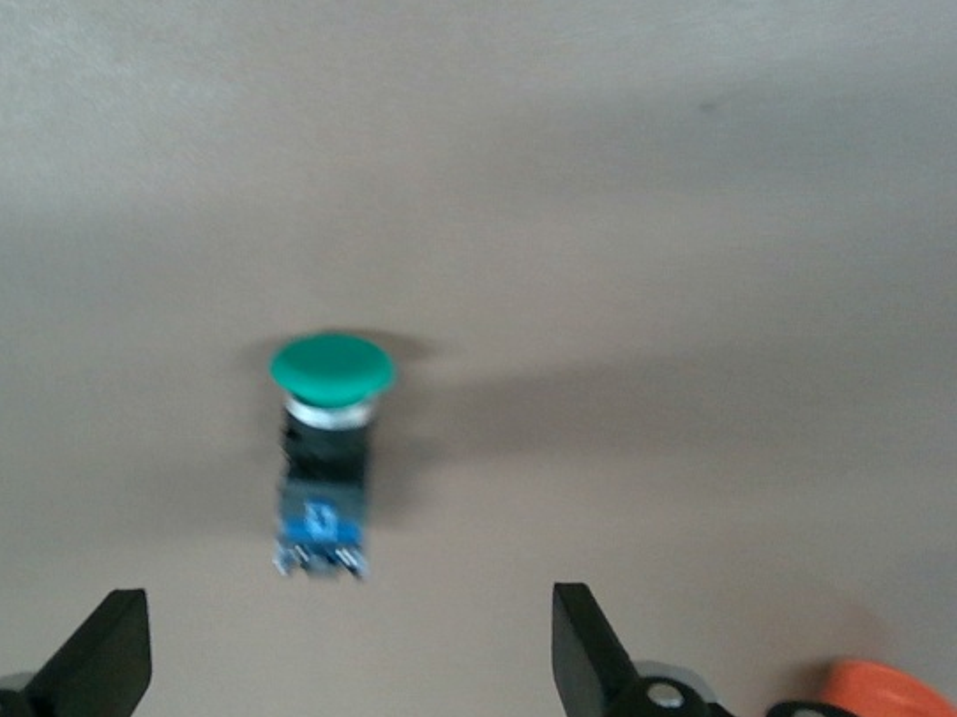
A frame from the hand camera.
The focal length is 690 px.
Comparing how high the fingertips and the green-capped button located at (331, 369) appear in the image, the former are lower.
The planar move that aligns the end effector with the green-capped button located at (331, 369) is 1.0 cm to the left and 5.0 cm up.
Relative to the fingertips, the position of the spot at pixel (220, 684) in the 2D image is lower.
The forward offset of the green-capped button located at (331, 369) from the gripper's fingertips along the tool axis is 4.9 cm.
